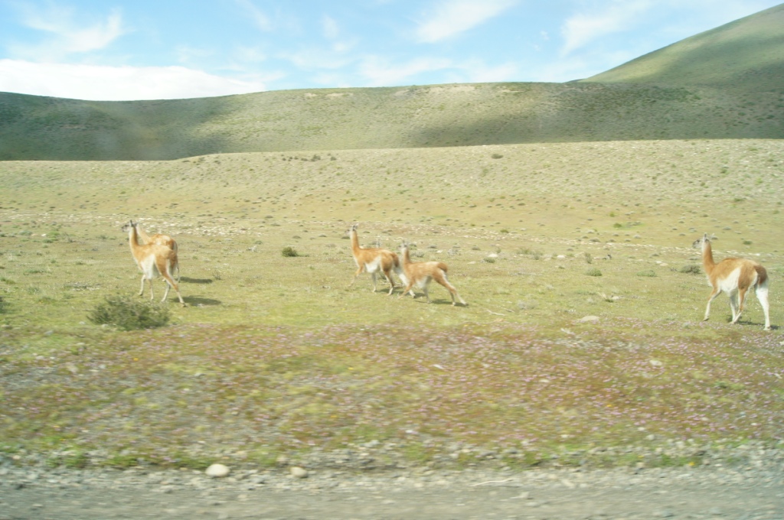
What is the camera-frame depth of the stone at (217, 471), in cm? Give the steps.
Opposite edges: (205, 470), (230, 470)
True span parallel to the image plane ≈ 19.7 cm
Span in pixels = 230 − 205 = 25 px
Focal length ≈ 590 px
Depth = focal length × true span ÷ span in pixels = 590 × 19.7 ÷ 25 = 464.9 cm
